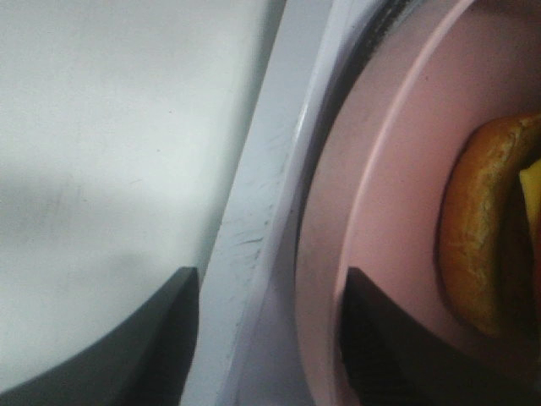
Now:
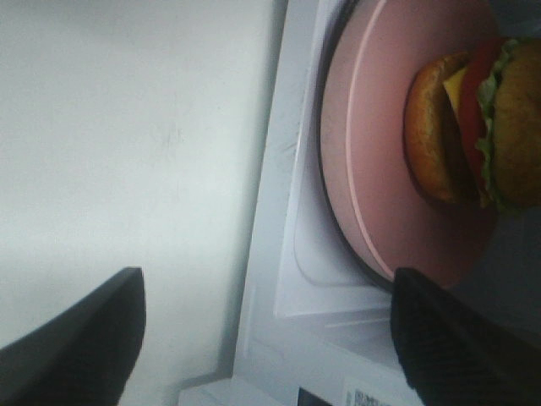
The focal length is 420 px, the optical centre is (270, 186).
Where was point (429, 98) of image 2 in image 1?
[489, 185]
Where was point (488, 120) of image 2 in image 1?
out of view
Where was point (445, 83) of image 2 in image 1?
[522, 174]
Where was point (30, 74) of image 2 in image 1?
out of view
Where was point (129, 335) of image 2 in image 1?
on the gripper
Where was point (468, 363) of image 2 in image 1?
on the gripper
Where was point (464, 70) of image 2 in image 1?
out of view
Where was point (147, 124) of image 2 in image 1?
[20, 179]
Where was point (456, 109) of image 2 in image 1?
[529, 219]
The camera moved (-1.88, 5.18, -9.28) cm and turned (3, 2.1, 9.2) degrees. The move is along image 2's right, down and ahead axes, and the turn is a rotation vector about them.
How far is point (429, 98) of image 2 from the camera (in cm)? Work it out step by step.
Same point in image 1: (489, 185)
Lens distortion: small
With the camera's turn undone = (489, 185) rotated by (-3, -2.1, -9.2) degrees = (468, 174)
Disparity in y = 174 - 98 = 76 px
Pixels from centre = 174 - 186 = -12 px
Depth = (focal length * move down - pixels from centre * move ahead) / disparity = (420 * 5.18 - (-12) * (-9.28)) / 76 = (2175.6 - 111.36) / 76 = 2064.24 / 76 = 27.2 cm
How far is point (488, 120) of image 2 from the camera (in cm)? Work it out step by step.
Same point in image 1: out of view, so can't triangulate
Depth by eye ~ 24.4 cm
